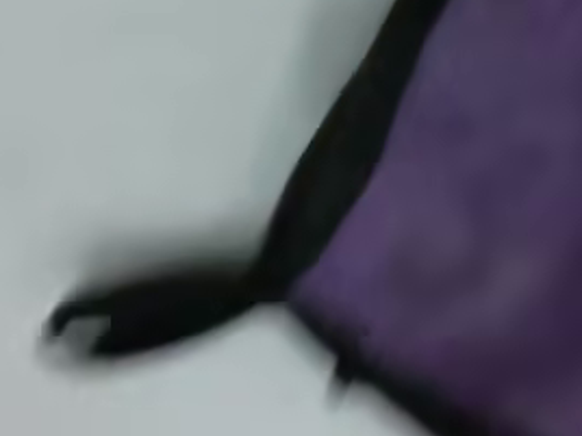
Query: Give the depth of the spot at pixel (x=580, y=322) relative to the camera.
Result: 0.240 meters.
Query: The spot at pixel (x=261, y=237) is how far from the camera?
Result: 0.252 meters.
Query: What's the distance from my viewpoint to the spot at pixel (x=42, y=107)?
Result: 0.248 meters.
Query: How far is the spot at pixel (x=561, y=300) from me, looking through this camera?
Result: 0.239 meters.
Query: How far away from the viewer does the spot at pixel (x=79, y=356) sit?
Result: 0.265 meters.
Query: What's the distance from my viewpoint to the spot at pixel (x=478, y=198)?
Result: 0.233 meters.
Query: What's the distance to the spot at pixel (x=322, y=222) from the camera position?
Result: 0.240 meters.
